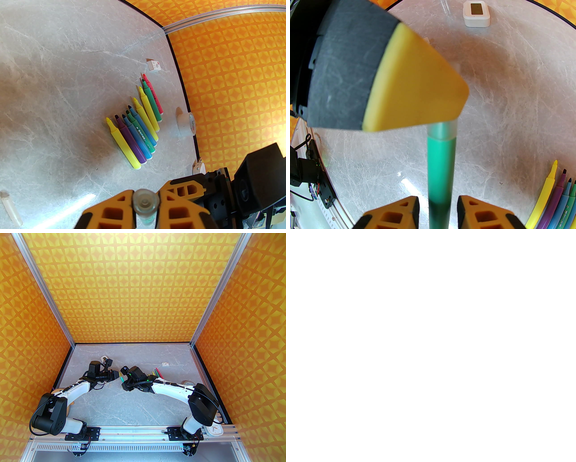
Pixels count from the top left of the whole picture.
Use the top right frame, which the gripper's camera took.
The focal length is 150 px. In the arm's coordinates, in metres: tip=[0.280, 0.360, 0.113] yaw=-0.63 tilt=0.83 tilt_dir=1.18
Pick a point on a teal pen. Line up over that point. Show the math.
Teal pen: at (441, 177)
Where the gripper would land: (437, 197)
Gap right in the picture ≈ 0.007 m
Gap up in the picture ≈ 0.014 m
Picture right, in the arm's axes = (cos(yaw), sin(yaw)) = (cos(-0.63), sin(-0.63)) = (0.808, -0.589)
Picture up, in the arm's axes = (-sin(yaw), cos(yaw)) = (0.589, 0.808)
Move = gap right × picture right + gap up × picture up = 0.007 × (0.808, -0.589) + 0.014 × (0.589, 0.808) = (0.014, 0.007) m
Goal = tip + move = (0.280, 0.360) + (0.014, 0.007) = (0.294, 0.367) m
Distance to move = √(0.014² + 0.007²) = 0.016 m
Lined up to begin with (within 0.02 m)? 0.016 < 0.02, so yes
